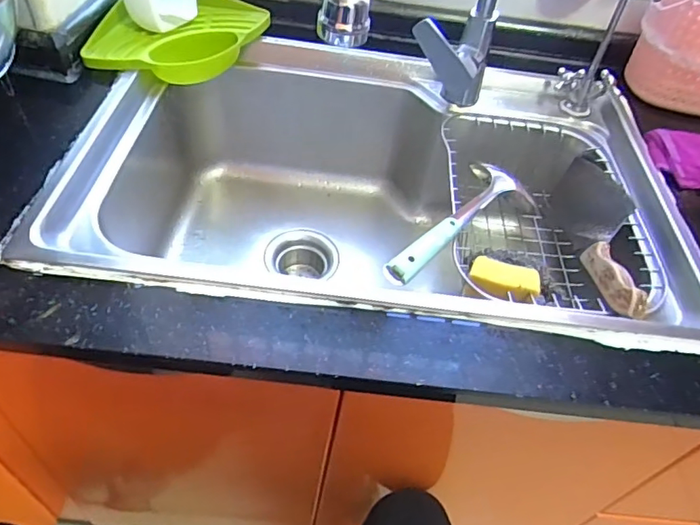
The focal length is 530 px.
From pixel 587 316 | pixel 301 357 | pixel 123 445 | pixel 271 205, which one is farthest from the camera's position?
pixel 123 445

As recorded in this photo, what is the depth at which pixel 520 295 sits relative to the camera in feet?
1.814

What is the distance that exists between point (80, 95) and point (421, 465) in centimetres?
67.0

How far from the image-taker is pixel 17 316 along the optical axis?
446 millimetres

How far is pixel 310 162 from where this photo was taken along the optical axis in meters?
0.886

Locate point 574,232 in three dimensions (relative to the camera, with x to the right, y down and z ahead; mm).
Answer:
(309, -43, 735)

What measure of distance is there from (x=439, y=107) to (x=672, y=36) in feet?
1.086

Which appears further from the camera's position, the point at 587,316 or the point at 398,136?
the point at 398,136

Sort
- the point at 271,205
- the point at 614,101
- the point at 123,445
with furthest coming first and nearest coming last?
1. the point at 123,445
2. the point at 271,205
3. the point at 614,101

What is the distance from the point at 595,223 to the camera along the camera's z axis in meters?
0.691

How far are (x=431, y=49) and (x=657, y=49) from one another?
1.130 feet

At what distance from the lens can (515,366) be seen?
1.537 ft

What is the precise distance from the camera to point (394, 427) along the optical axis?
77.2 cm

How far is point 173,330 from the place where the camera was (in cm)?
45.5

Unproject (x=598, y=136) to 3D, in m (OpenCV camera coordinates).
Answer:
(0.353, -0.180, 0.749)

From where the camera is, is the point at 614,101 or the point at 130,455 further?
the point at 130,455

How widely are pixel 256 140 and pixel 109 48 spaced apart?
25.3cm

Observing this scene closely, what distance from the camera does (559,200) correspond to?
0.777 metres

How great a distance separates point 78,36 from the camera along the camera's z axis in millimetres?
664

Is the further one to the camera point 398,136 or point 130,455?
point 130,455

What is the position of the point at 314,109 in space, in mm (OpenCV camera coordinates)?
(-57, -243, 833)

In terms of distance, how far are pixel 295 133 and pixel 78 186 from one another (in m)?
0.386

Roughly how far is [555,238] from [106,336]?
571 mm
